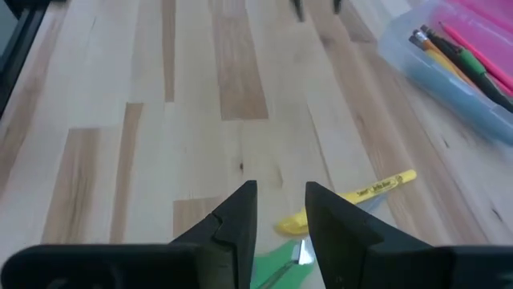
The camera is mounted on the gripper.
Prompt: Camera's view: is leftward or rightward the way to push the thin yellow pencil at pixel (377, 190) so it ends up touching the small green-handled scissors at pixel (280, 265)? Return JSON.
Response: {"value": "leftward"}

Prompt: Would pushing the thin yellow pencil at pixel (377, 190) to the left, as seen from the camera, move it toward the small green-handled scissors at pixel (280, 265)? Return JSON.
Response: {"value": "yes"}

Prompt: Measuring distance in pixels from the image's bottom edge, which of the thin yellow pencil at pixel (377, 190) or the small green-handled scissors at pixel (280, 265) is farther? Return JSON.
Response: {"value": "the thin yellow pencil"}

